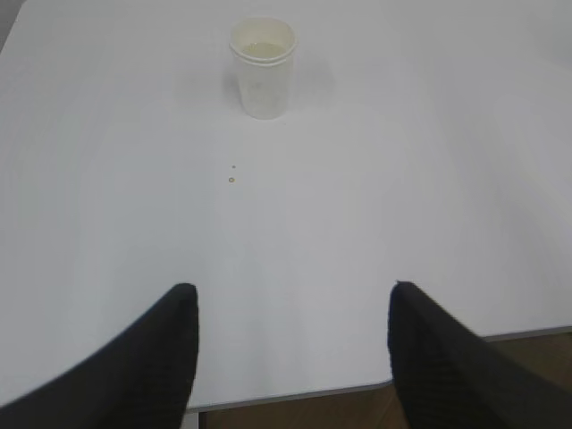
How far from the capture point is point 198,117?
19.69 inches

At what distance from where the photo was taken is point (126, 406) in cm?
7.2

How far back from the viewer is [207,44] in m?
0.58

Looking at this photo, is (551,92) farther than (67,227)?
Yes

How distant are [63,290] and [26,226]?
8.3 centimetres

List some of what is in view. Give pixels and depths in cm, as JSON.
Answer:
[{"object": "paper cup", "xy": [263, 68], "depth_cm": 43.3}]

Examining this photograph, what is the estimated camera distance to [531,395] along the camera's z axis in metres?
0.07

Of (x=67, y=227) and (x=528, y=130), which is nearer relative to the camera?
(x=67, y=227)

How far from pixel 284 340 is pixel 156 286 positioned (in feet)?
0.39

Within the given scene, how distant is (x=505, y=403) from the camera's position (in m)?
0.07

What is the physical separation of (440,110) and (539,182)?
5.19 inches

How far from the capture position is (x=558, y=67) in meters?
0.56

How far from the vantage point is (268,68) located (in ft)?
1.42

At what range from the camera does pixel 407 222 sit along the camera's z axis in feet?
1.37

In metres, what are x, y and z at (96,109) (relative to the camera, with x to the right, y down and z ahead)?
(-0.217, -0.103, 0.506)

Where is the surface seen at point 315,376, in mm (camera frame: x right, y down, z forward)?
(23, 133, 333)

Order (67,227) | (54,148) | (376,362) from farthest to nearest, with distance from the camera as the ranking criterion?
(54,148) → (67,227) → (376,362)

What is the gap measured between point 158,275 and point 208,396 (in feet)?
0.36
